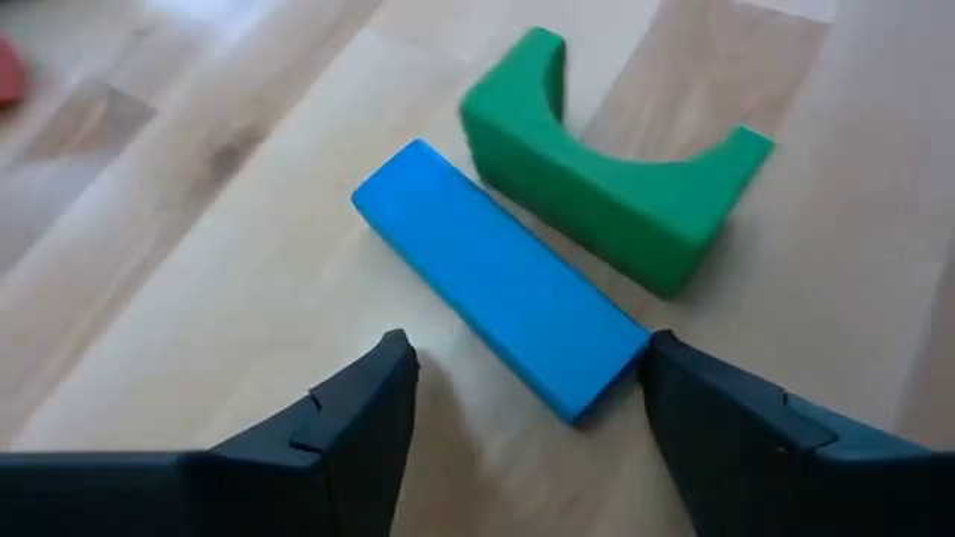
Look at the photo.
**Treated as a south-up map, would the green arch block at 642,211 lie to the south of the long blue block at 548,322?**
yes

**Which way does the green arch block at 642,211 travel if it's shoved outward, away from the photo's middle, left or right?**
right

